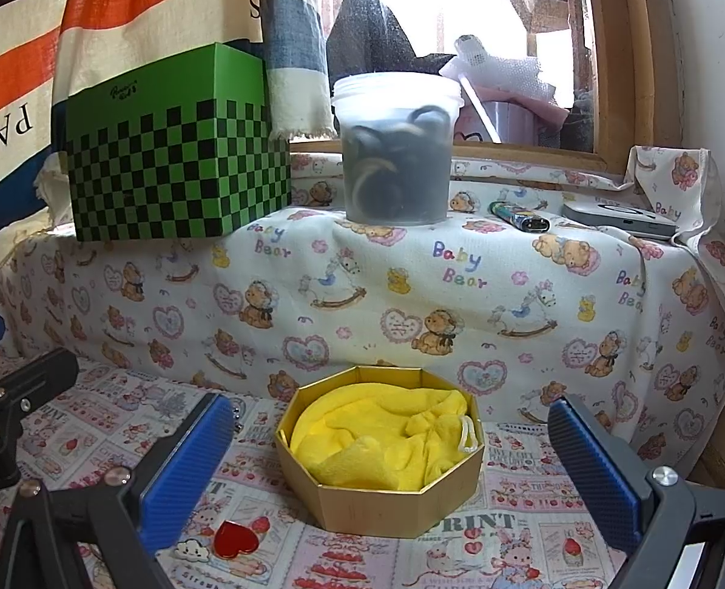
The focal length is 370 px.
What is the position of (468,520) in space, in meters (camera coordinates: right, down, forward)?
(0.056, 0.125, 0.170)

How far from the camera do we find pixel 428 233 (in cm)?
22.9

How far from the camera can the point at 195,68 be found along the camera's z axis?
0.190 metres

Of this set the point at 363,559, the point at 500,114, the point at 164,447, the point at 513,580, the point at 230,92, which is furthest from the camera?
the point at 500,114

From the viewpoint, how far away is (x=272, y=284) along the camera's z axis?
25.9 cm

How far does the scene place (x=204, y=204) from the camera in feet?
0.737

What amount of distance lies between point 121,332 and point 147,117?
207mm

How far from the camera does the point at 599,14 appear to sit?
0.850 feet

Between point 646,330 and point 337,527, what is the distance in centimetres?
23.2

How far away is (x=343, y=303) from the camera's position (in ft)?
0.839

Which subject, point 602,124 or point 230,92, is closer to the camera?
point 230,92

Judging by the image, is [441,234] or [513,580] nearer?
[513,580]

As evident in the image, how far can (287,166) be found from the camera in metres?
0.330

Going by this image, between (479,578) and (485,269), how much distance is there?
0.177 metres

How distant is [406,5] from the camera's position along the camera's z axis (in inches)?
23.74

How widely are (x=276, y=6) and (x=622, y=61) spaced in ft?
1.164

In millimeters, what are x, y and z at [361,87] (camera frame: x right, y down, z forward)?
(-3, -135, 216)
